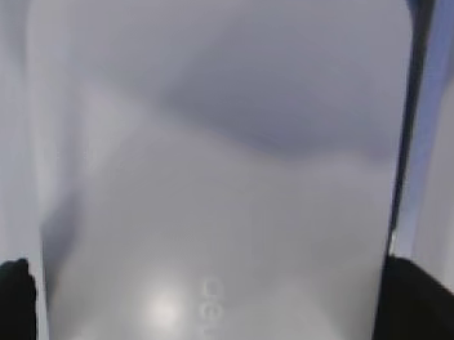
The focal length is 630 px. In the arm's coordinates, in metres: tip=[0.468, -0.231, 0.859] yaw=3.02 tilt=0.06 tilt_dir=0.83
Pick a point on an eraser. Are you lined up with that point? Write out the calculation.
Eraser: pixel (218, 228)
Going straight down, the gripper lands at: (200, 298)
Error right in the picture ≈ 0.003 m
Error up in the picture ≈ 0.017 m
Picture right, in the arm's axes = (cos(yaw), sin(yaw)) = (cos(3.02), sin(3.02)) = (-0.993, 0.121)
Picture up, in the arm's axes = (-sin(yaw), cos(yaw)) = (-0.121, -0.993)
Move = error right × picture right + error up × picture up = 0.003 × (-0.993, 0.121) + 0.017 × (-0.121, -0.993) = (-0.005, -0.017) m
Target = tip + move = (0.468, -0.231) + (-0.005, -0.017) = (0.463, -0.248) m
Distance to move = √((-0.005)² + (-0.017)²) = 0.018 m
Lined up (within 0.02 m)? 0.018 < 0.02, so yes
